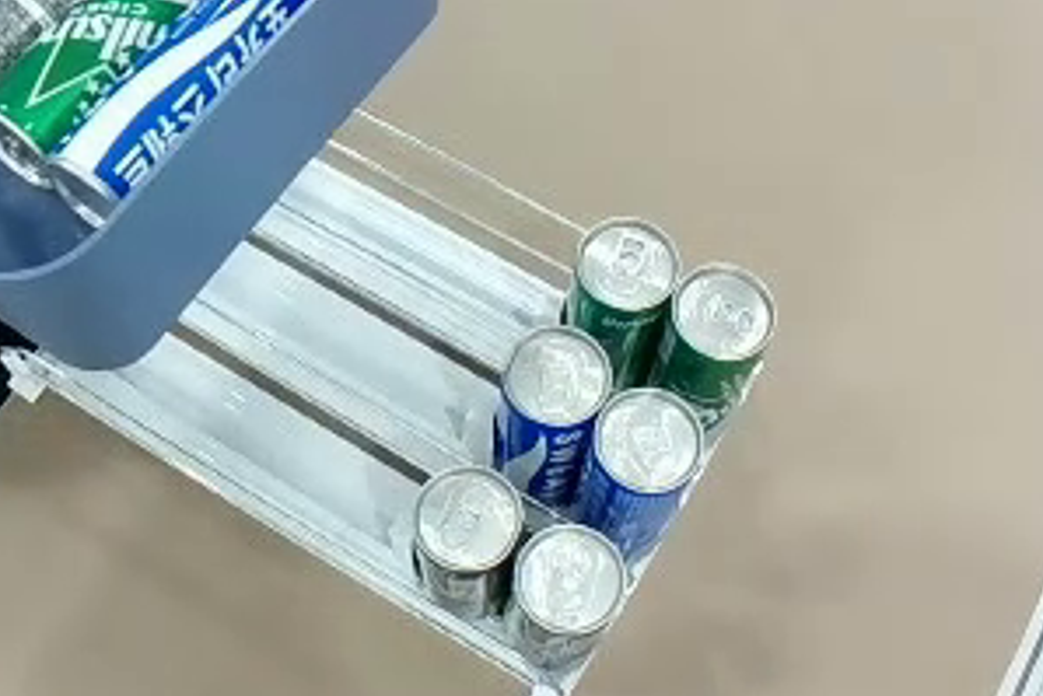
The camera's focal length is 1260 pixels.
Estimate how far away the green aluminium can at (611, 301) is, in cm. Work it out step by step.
True size ≈ 4.8 cm
Opposite edges: (573, 292), (668, 316)
Size in the image = √((668 − 573)² + (316 − 292)²) = 98 px
Depth = focal length × true size / size in the image = 1260 × 4.8 / 98 = 61.7 cm
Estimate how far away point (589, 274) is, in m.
0.604
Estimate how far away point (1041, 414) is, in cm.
70.2
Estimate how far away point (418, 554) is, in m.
0.595
